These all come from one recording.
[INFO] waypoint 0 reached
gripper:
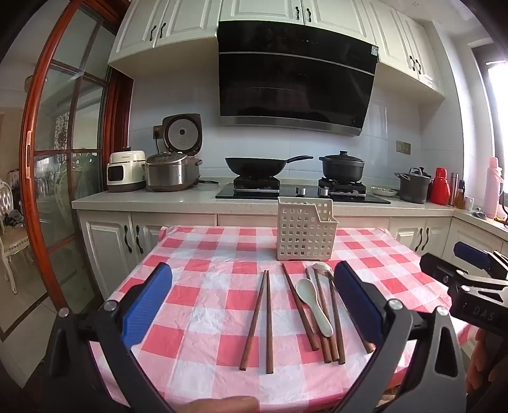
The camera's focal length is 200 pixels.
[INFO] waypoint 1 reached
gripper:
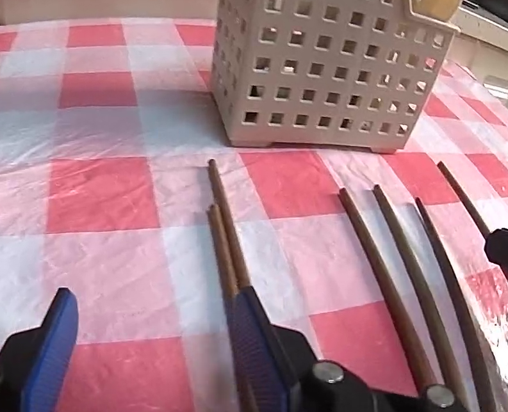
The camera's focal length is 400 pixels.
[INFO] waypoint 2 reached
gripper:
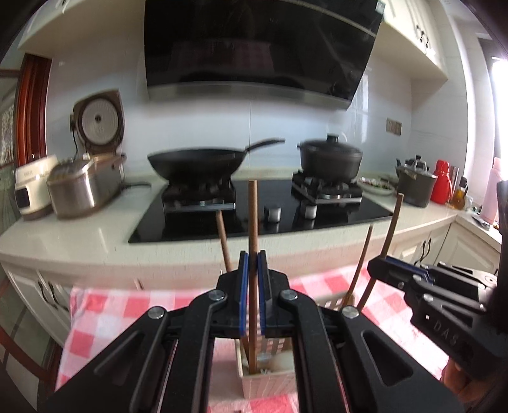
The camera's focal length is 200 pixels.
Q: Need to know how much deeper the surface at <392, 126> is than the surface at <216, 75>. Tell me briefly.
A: About 14.9 inches further away.
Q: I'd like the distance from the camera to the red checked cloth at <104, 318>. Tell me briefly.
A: Around 10.5 inches.
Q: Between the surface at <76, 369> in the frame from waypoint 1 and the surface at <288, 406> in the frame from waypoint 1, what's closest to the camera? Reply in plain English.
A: The surface at <288, 406> in the frame from waypoint 1, by the look of it.
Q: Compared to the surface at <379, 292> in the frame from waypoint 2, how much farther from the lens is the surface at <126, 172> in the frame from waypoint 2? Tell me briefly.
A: By about 16.0 inches.
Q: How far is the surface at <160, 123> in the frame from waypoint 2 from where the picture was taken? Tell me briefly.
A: 28.7 inches, roughly.
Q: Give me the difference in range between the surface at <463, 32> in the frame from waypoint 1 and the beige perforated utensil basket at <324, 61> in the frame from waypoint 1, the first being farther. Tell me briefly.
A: Around 12.3 inches, I think.
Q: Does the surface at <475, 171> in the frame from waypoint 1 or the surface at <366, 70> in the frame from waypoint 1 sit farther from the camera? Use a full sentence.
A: The farther one is the surface at <475, 171> in the frame from waypoint 1.
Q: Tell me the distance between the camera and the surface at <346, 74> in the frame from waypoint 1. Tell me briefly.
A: Roughly 9.0 inches.
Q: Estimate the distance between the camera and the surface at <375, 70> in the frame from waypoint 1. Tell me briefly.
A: Approximately 9.0 inches.
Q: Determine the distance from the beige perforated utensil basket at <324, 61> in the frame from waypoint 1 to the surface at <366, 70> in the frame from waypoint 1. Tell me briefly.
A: It's about 1.2 inches.
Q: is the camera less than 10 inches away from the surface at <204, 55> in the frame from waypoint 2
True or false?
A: False
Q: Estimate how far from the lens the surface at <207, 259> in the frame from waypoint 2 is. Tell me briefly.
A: Roughly 13.6 inches.
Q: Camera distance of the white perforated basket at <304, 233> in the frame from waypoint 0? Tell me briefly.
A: It's roughly 17.9 inches from the lens.
